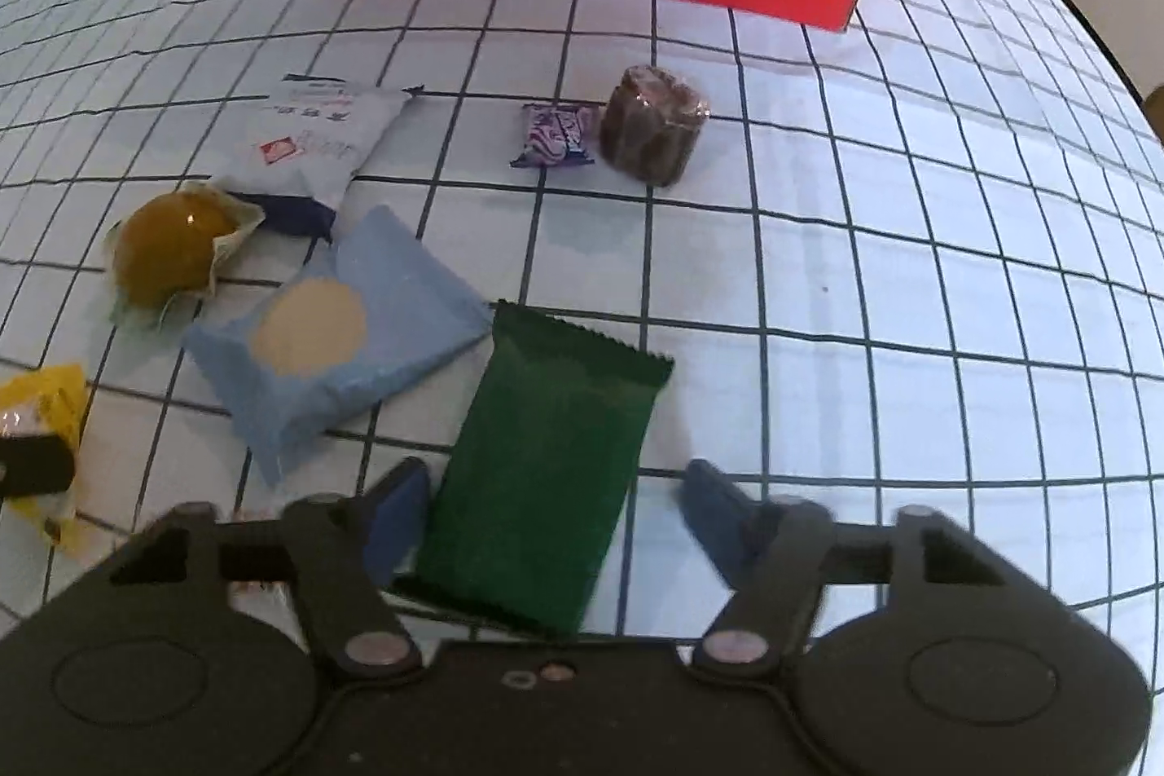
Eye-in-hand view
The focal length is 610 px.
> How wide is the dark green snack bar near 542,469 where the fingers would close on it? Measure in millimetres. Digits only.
43
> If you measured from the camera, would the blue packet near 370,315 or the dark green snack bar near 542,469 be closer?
dark green snack bar
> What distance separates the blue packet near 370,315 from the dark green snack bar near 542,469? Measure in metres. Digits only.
0.072
